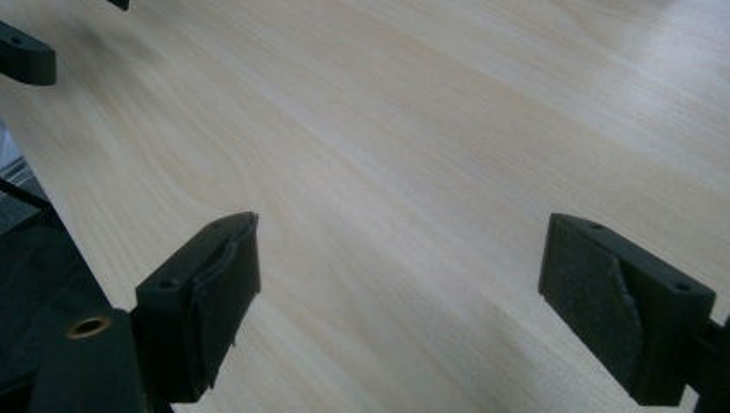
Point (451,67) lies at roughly 0.184 m from the camera.
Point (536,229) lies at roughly 0.139 m from the camera.
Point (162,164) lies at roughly 0.179 m from the camera.
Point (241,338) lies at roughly 0.134 m from the camera.
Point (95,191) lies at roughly 0.176 m from the camera.
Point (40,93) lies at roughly 0.214 m from the camera.
